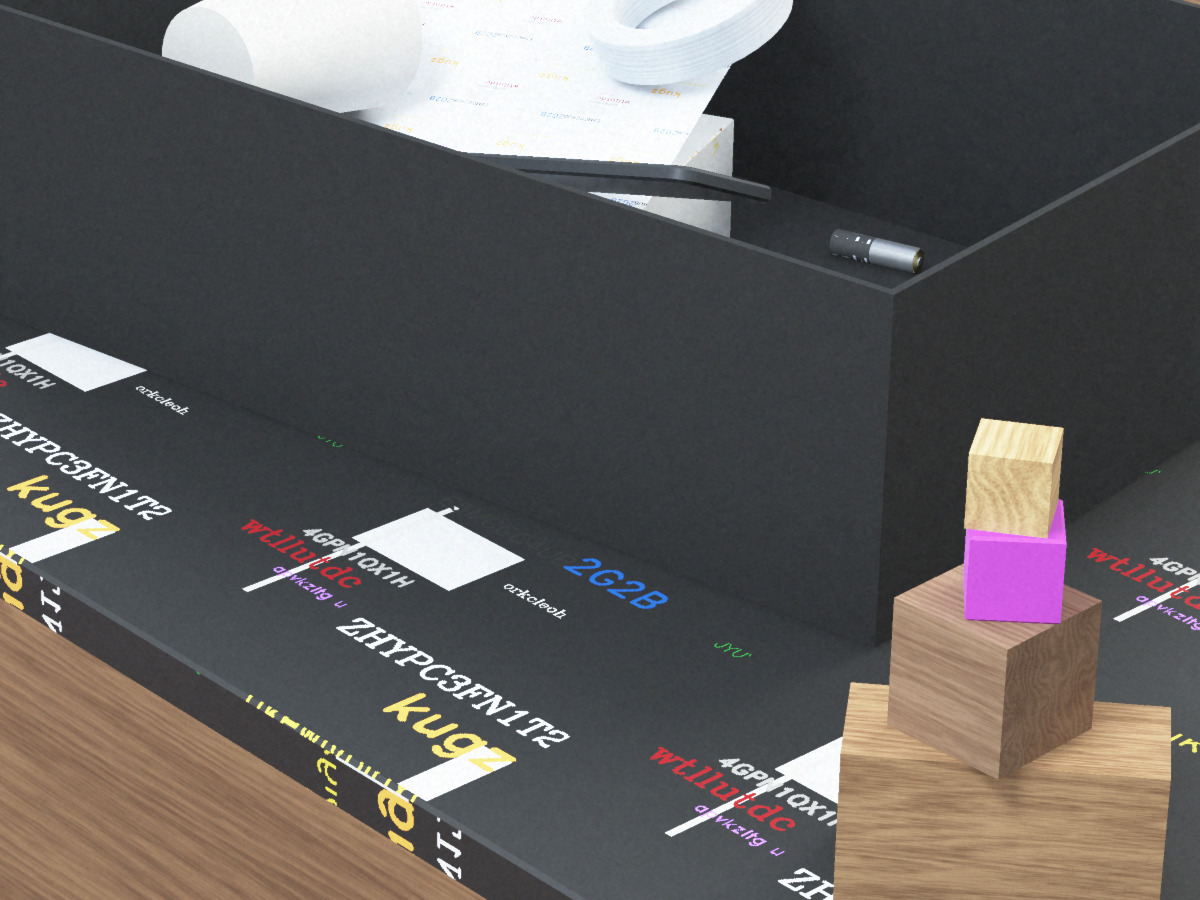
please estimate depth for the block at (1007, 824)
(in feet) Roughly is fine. 5 ft
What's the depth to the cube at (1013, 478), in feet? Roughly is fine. 5 ft
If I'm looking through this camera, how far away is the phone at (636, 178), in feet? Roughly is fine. 6 ft
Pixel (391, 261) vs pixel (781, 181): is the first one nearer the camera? yep
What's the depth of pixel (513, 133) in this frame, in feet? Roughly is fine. 7 ft
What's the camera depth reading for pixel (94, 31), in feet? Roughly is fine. 7 ft
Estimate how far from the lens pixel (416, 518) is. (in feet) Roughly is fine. 6 ft
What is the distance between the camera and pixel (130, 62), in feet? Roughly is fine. 6 ft
